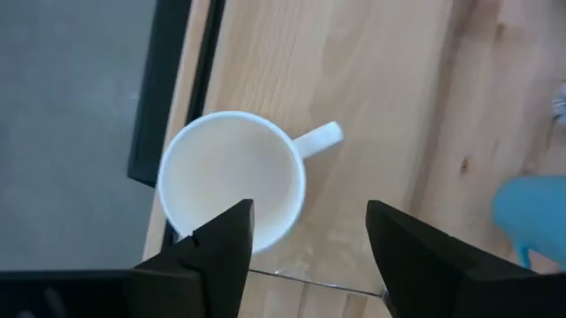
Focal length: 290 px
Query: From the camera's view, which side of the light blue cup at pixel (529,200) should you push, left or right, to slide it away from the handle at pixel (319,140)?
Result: left
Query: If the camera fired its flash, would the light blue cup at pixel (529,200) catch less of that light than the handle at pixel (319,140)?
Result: yes
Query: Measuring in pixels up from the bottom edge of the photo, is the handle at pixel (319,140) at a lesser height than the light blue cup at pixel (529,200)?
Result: no
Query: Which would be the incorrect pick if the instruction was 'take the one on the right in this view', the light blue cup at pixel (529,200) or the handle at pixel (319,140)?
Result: the handle
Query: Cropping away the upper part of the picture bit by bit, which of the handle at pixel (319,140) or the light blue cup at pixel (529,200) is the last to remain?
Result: the light blue cup
